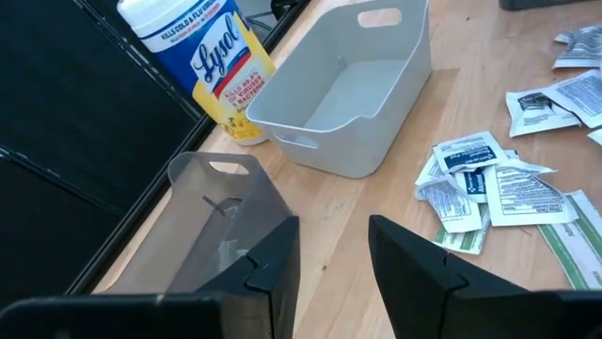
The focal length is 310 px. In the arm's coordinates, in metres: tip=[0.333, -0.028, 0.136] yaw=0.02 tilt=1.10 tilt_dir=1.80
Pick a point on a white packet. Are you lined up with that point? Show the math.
White packet: at (525, 201)
Where the gripper would land if lowered straight down: (400, 325)
Offset right in the picture ≈ 0.106 m
Offset up in the picture ≈ 0.069 m
Picture right, in the arm's axes = (cos(yaw), sin(yaw)) = (cos(0.02), sin(0.02)) = (1.000, 0.020)
Picture up, in the arm's axes = (-sin(yaw), cos(yaw)) = (-0.020, 1.000)
Move = offset right * picture right + offset up * picture up = 0.106 * (1.000, 0.020) + 0.069 * (-0.020, 1.000) = (0.105, 0.071) m
Goal = tip + move = (0.333, -0.028) + (0.105, 0.071) = (0.438, 0.043) m
Length of the move = sqrt(0.105^2 + 0.071^2) = 0.127 m
Lined up (within 0.02 m)? 0.127 >= 0.02, so no
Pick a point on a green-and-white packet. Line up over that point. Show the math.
Green-and-white packet: at (574, 238)
Where the gripper would land if lowered straight down: (400, 325)
Offset right in the picture ≈ 0.122 m
Offset up in the picture ≈ 0.039 m
Picture right, in the arm's axes = (cos(yaw), sin(yaw)) = (cos(0.02), sin(0.02)) = (1.000, 0.020)
Picture up, in the arm's axes = (-sin(yaw), cos(yaw)) = (-0.020, 1.000)
Move = offset right * picture right + offset up * picture up = 0.122 * (1.000, 0.020) + 0.039 * (-0.020, 1.000) = (0.121, 0.041) m
Goal = tip + move = (0.333, -0.028) + (0.121, 0.041) = (0.454, 0.013) m
Length of the move = sqrt(0.121^2 + 0.041^2) = 0.128 m
Lined up already (within 0.02 m)? 0.128 >= 0.02, so no
